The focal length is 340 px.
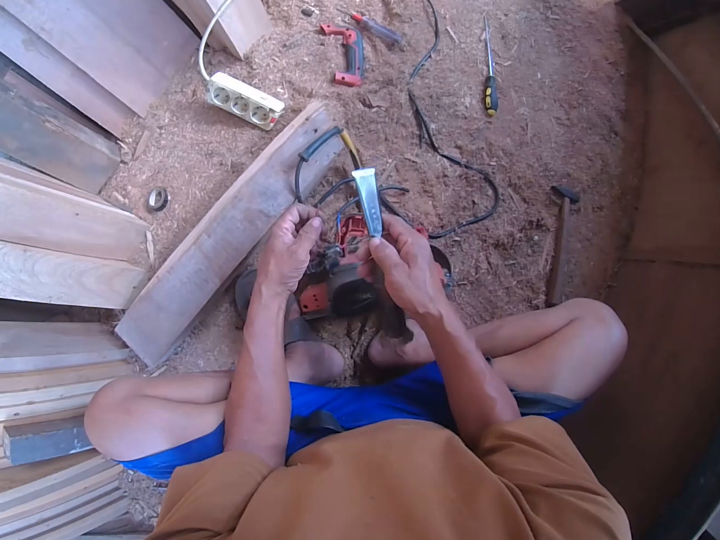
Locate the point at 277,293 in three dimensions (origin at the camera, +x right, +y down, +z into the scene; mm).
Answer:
(-107, 31, 429)

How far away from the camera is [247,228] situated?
538 mm

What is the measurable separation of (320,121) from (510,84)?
522 millimetres

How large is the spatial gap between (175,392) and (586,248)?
88.8 cm

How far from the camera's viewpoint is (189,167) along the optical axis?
1.966ft

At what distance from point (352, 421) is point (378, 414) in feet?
0.135

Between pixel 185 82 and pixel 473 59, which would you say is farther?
pixel 473 59

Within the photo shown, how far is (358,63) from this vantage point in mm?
608

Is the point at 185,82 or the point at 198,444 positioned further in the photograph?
the point at 185,82

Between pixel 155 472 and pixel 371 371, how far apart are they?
0.449 m

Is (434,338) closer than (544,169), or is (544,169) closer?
(434,338)

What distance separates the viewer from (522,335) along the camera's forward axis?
17.90 inches

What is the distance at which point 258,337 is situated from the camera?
414 millimetres

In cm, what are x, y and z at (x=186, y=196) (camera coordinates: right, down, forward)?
(-34.1, -14.6, 59.0)

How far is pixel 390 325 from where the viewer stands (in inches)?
17.59

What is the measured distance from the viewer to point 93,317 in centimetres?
59.9

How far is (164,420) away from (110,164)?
0.564 meters

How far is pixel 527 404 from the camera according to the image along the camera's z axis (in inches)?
15.98

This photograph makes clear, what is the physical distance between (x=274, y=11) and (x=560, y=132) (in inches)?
29.31

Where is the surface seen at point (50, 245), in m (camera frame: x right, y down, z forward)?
(-0.480, -0.033, 0.358)

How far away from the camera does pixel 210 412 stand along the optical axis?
39.5 cm
